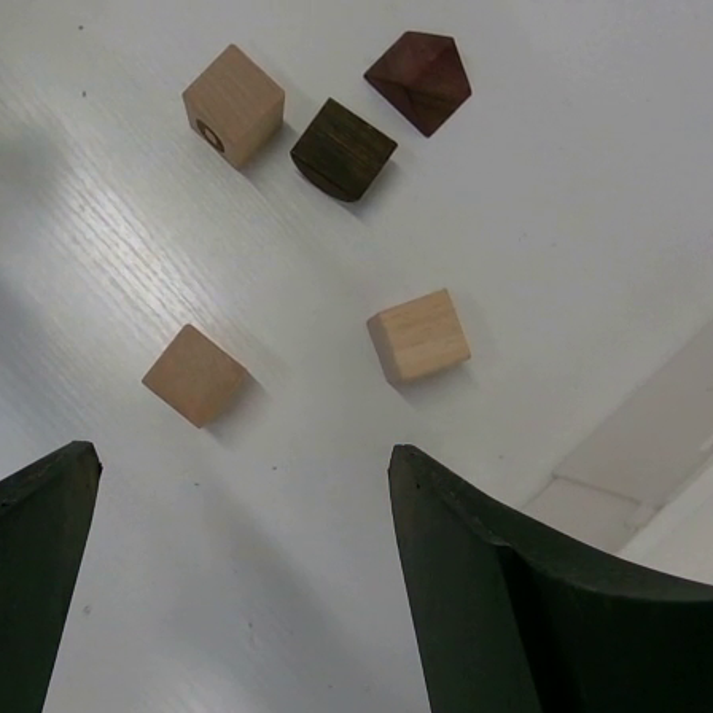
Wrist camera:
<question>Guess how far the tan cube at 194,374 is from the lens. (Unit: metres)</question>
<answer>Estimated at 0.245 metres.</answer>
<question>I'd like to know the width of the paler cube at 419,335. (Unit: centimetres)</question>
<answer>The paler cube at 419,335: about 3.6 centimetres.</answer>
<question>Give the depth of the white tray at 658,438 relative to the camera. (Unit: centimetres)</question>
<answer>Looks like 22.9 centimetres.</answer>
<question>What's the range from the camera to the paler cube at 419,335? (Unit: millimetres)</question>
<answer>Maybe 245 millimetres.</answer>
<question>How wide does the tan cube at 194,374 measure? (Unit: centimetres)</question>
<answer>Probably around 2.9 centimetres.</answer>
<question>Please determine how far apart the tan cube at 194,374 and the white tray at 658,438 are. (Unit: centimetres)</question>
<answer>approx 17.5 centimetres</answer>
